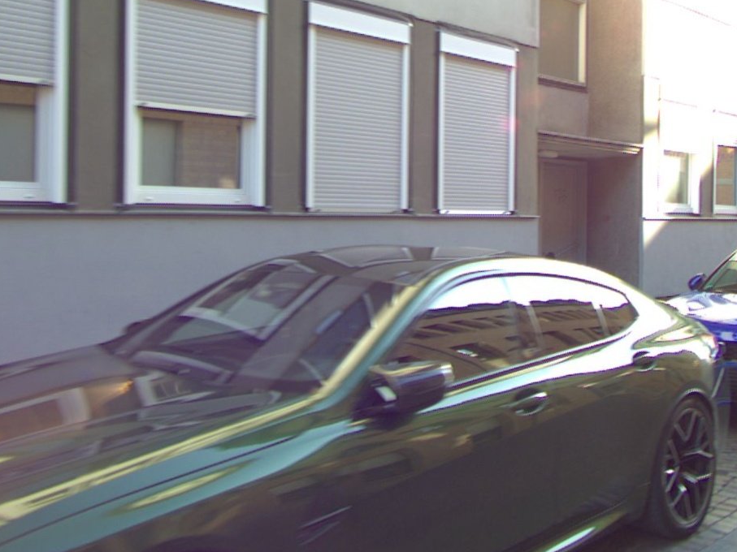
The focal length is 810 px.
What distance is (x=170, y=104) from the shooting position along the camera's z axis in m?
5.46

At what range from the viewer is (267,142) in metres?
6.06

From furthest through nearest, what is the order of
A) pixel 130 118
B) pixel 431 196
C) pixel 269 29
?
pixel 431 196 → pixel 269 29 → pixel 130 118

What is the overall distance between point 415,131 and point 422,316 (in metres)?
2.59

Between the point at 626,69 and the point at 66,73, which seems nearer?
the point at 66,73

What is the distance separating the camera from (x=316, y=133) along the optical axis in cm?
643

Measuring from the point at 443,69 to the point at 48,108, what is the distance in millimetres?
3727

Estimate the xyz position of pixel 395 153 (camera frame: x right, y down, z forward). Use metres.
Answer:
(0.22, -1.04, 7.07)

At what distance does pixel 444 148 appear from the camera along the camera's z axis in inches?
296

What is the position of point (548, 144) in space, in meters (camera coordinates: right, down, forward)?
(2.05, -1.47, 9.46)

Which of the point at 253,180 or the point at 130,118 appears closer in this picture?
the point at 130,118

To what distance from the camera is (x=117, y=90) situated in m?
5.12

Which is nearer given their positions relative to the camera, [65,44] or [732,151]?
[65,44]

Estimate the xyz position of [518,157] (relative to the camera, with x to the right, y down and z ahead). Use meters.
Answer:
(1.50, -1.18, 8.31)

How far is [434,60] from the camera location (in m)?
7.30

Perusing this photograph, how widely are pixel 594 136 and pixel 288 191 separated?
4565 millimetres

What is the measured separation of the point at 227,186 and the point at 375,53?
186cm

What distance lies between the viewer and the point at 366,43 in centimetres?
677

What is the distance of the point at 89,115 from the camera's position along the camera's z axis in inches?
197

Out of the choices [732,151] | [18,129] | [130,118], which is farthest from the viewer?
[732,151]

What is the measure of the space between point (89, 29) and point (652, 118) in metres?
7.49

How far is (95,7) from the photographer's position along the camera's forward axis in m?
4.97

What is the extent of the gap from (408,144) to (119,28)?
289cm
